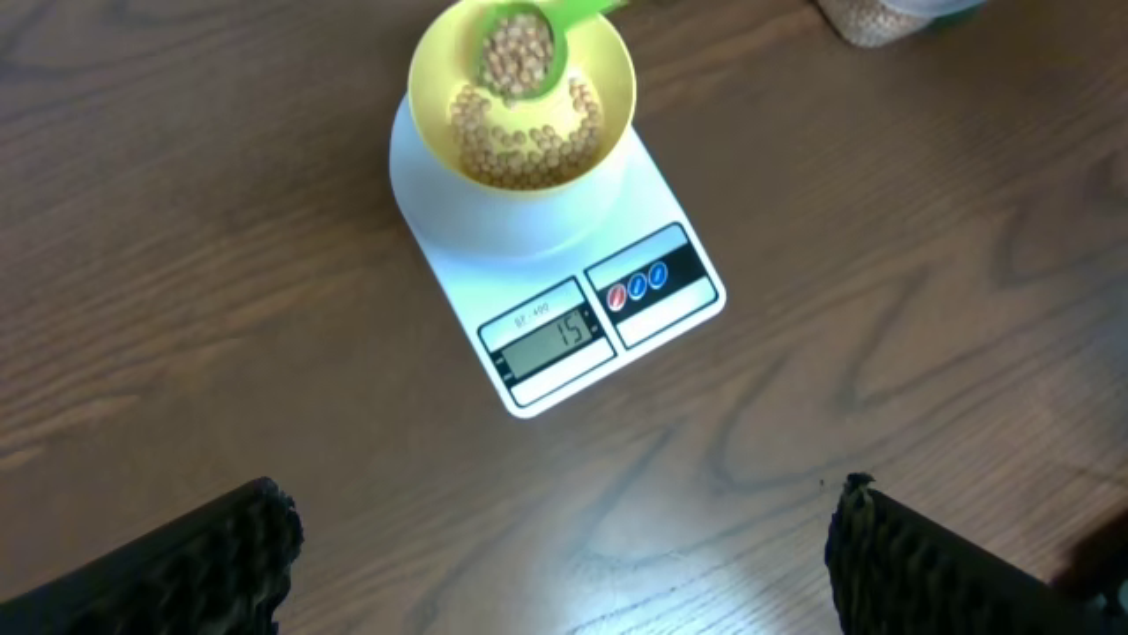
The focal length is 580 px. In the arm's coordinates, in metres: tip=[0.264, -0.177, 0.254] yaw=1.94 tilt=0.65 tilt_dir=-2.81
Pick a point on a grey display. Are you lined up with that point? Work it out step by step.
Grey display: at (550, 332)
Spot straight below the gripper: (553, 454)
Error right in the image: about -0.002 m
Error up in the image: about 0.072 m
Image right, in the arm's axes = (cos(yaw), sin(yaw)) = (cos(1.94), sin(1.94)) = (-0.361, 0.933)
Image up, in the arm's axes = (-sin(yaw), cos(yaw)) = (-0.933, -0.361)
Move = error right * image right + error up * image up = -0.002 * (-0.361, 0.933) + 0.072 * (-0.933, -0.361) = (-0.066, -0.028) m
New position = tip + move = (0.264, -0.177) + (-0.066, -0.028) = (0.198, -0.205) m
Distance to move = sqrt((-0.066)^2 + (-0.028)^2) = 0.072 m
Lined up (within 0.02 m)? 0.072 >= 0.02, so no
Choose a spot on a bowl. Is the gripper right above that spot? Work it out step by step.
Bowl: at (605, 74)
Spot straight below the gripper: (553, 454)
Error right in the image: about 0.027 m
Error up in the image: about 0.214 m
Image right, in the arm's axes = (cos(yaw), sin(yaw)) = (cos(1.94), sin(1.94)) = (-0.361, 0.933)
Image up, in the arm's axes = (-sin(yaw), cos(yaw)) = (-0.933, -0.361)
Move = error right * image right + error up * image up = 0.027 * (-0.361, 0.933) + 0.214 * (-0.933, -0.361) = (-0.209, -0.052) m
New position = tip + move = (0.264, -0.177) + (-0.209, -0.052) = (0.055, -0.229) m
Distance to move = sqrt((-0.209)^2 + (-0.052)^2) = 0.215 m
Lined up (within 0.02 m)? 0.215 >= 0.02, so no
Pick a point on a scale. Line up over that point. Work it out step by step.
Scale: at (512, 224)
Spot straight below the gripper: (553, 454)
Error right in the image: about -0.026 m
Error up in the image: about 0.128 m
Image right, in the arm's axes = (cos(yaw), sin(yaw)) = (cos(1.94), sin(1.94)) = (-0.361, 0.933)
Image up, in the arm's axes = (-sin(yaw), cos(yaw)) = (-0.933, -0.361)
Move = error right * image right + error up * image up = -0.026 * (-0.361, 0.933) + 0.128 * (-0.933, -0.361) = (-0.110, -0.070) m
New position = tip + move = (0.264, -0.177) + (-0.110, -0.070) = (0.154, -0.247) m
Distance to move = sqrt((-0.110)^2 + (-0.070)^2) = 0.130 m
Lined up already (within 0.02 m)? 0.130 >= 0.02, so no
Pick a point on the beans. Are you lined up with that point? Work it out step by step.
Beans: at (527, 157)
Spot straight below the gripper: (553, 454)
Error right in the image: about -0.017 m
Error up in the image: about 0.169 m
Image right, in the arm's axes = (cos(yaw), sin(yaw)) = (cos(1.94), sin(1.94)) = (-0.361, 0.933)
Image up, in the arm's axes = (-sin(yaw), cos(yaw)) = (-0.933, -0.361)
Move = error right * image right + error up * image up = -0.017 * (-0.361, 0.933) + 0.169 * (-0.933, -0.361) = (-0.152, -0.077) m
New position = tip + move = (0.264, -0.177) + (-0.152, -0.077) = (0.112, -0.254) m
Distance to move = sqrt((-0.152)^2 + (-0.077)^2) = 0.170 m
Lined up (within 0.02 m)? 0.170 >= 0.02, so no
